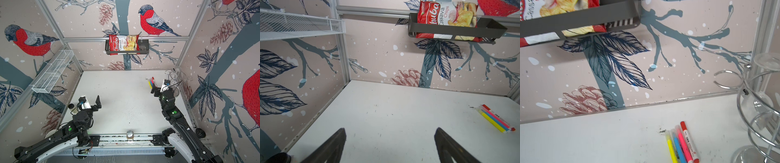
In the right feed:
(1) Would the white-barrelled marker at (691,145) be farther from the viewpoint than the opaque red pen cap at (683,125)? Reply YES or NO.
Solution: NO
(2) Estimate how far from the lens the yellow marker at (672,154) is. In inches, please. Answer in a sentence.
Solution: The depth of the yellow marker at (672,154) is 15.2 in.
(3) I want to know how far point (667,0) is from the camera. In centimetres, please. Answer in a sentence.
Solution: Point (667,0) lies at roughly 47.1 cm from the camera.
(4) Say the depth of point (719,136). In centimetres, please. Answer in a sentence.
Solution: The range from the camera to point (719,136) is 40.7 cm.
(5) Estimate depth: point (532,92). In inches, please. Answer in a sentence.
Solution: Measured from the camera, point (532,92) is 26.6 in away.
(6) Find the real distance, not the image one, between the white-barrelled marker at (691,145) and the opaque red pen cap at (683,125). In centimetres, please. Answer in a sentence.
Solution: The direct distance between the white-barrelled marker at (691,145) and the opaque red pen cap at (683,125) works out to 8.1 cm.
